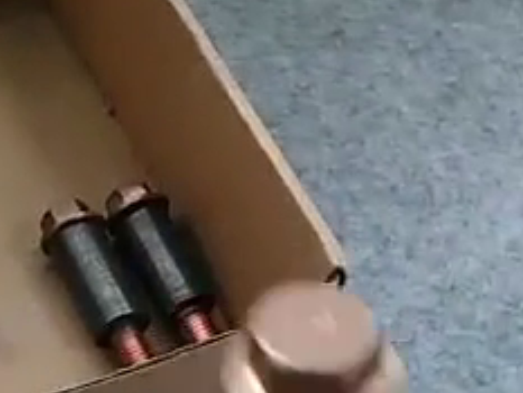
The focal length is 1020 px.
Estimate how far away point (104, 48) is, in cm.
34.0
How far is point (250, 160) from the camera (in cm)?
27.6
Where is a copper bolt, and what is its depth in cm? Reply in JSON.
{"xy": [313, 371], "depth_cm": 10.6}
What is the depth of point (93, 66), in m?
0.35
